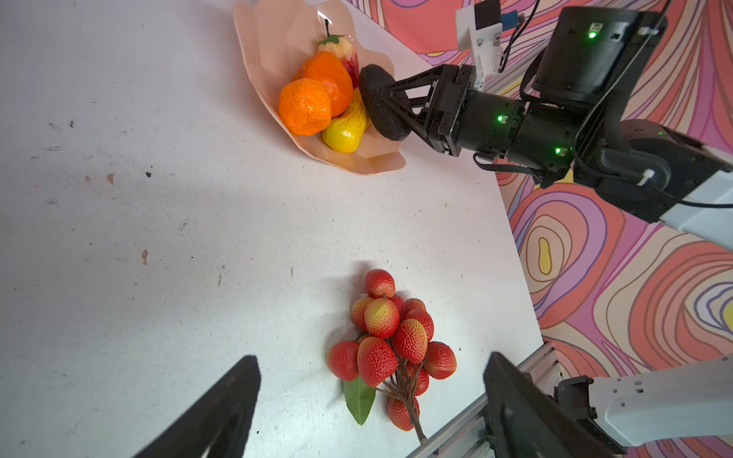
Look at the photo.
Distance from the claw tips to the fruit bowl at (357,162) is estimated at 291 millimeters.
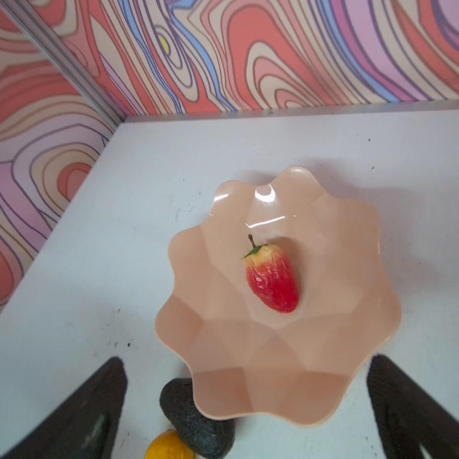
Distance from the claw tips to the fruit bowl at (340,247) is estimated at 237 millimeters.
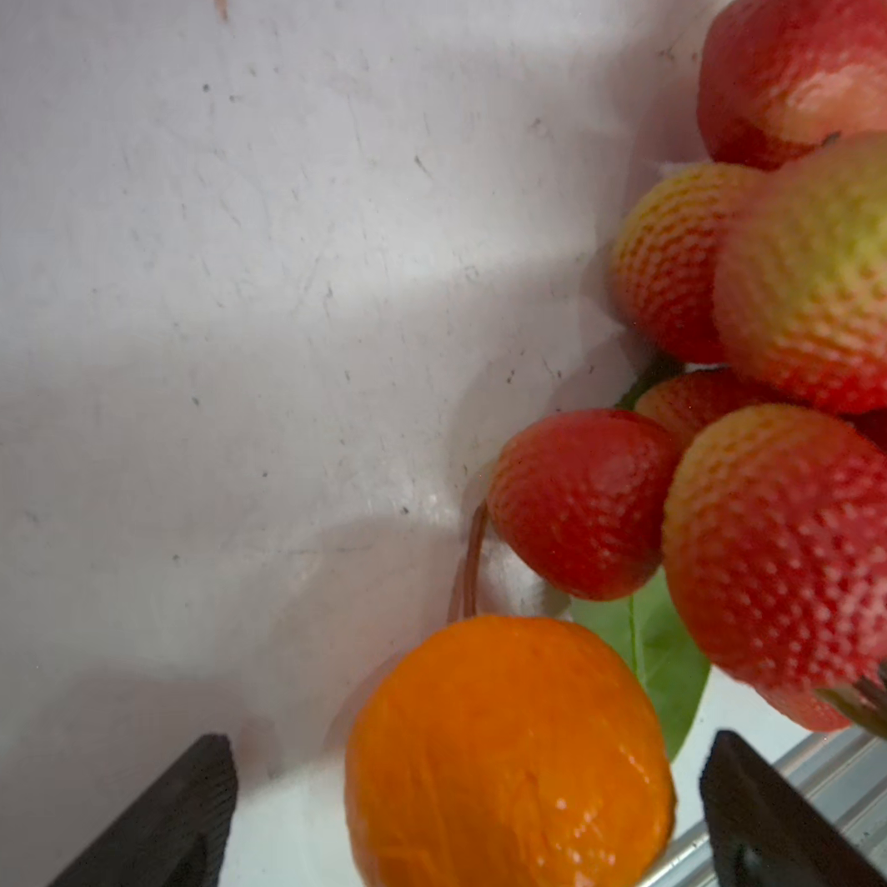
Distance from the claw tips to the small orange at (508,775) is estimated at 19 millimeters.
